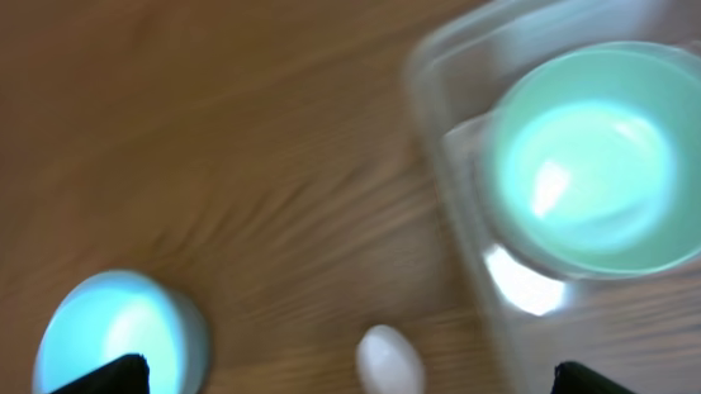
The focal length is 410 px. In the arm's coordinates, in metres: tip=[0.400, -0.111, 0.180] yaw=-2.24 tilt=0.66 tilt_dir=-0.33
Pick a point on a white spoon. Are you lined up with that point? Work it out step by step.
White spoon: at (391, 368)
Going straight down, the gripper lands at: (422, 324)
Offset right in the picture ~ -0.020 m
Offset up in the picture ~ -0.027 m
Picture right, in the arm's axes = (cos(yaw), sin(yaw)) = (cos(-2.24), sin(-2.24)) = (-0.620, -0.784)
Picture up, in the arm's axes = (-sin(yaw), cos(yaw)) = (0.784, -0.620)
Move = offset right * picture right + offset up * picture up = -0.020 * (-0.620, -0.784) + (-0.027) * (0.784, -0.620) = (-0.009, 0.032) m
Target = tip + move = (0.400, -0.111) + (-0.009, 0.032) = (0.391, -0.079) m
Distance to move = sqrt((-0.009)**2 + 0.032**2) = 0.033 m
Lined up (within 0.02 m)? 0.033 >= 0.02, so no
